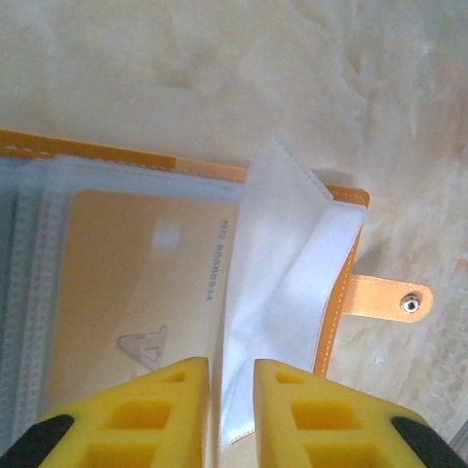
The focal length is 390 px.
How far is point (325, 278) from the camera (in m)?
0.154
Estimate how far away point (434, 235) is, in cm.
26.5
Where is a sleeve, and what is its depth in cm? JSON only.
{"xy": [286, 244], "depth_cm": 13.8}
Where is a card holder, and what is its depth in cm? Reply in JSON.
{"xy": [11, 145], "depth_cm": 7.6}
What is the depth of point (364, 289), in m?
0.184
